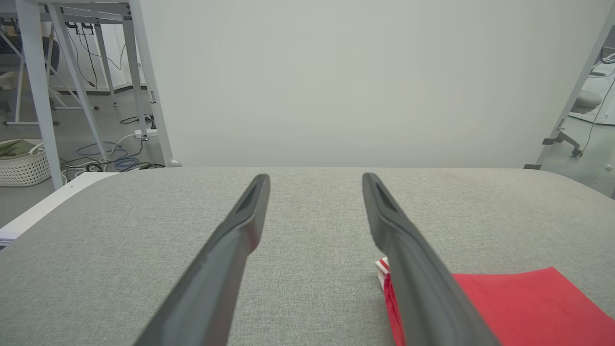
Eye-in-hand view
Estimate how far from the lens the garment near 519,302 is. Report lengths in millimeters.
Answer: 218 mm
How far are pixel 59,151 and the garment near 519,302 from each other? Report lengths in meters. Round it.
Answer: 2.04 m
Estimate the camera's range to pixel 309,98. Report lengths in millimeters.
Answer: 648 mm
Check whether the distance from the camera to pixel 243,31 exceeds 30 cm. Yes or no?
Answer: Yes
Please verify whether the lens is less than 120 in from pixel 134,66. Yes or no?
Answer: Yes
